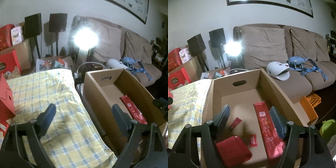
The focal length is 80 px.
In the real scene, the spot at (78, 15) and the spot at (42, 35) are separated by 52 centimeters, point to point.
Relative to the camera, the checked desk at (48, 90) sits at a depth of 26 centimeters.
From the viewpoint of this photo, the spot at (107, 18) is 85 centimeters away.
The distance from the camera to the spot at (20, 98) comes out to 21 centimeters.
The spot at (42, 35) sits 76 centimeters from the camera.
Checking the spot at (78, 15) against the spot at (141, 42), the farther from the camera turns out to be the spot at (141, 42).
